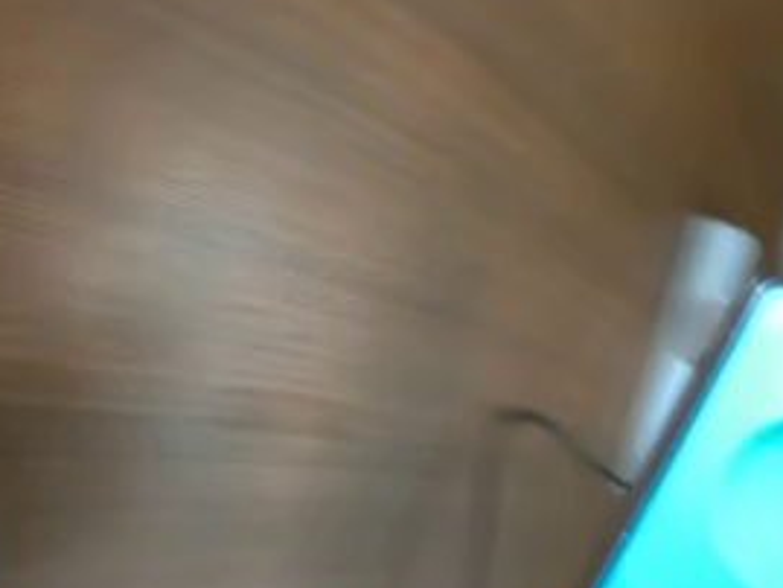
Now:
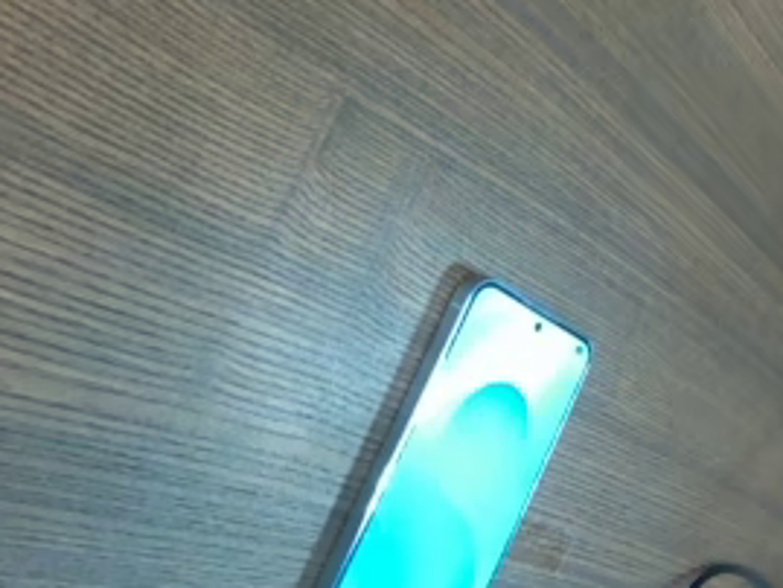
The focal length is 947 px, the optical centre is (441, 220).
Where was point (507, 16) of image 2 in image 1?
out of view
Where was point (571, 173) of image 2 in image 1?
[304, 40]
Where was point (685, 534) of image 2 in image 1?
[473, 391]
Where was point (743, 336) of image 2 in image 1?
[510, 193]
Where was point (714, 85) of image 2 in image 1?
out of view
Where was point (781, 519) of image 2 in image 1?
[567, 364]
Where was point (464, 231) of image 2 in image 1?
[187, 111]
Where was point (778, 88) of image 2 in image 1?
out of view
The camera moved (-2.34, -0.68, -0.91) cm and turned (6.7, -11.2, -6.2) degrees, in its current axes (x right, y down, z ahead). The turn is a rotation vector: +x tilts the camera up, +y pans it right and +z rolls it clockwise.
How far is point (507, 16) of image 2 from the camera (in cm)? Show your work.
In image 1: out of view, so can't triangulate
Depth by eye ~ 28.0 cm
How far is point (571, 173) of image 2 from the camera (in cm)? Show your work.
In image 1: (304, 40)
Lens distortion: small
With the camera's turn undone = (304, 40) rotated by (-6.7, 11.2, 6.2) degrees = (504, 150)
Parallax in x = 504 - 571 = -67 px
Pixels from centre = 504 - 441 = 63 px
Depth = (focal length * move right - pixels from centre * move ahead) / parallax = (947 * (-2.34) - 63 * (-0.91)) / (-67) = (-2215.98 - (-57.33)) / (-67) = -2158.65 / (-67) = 32.2 cm
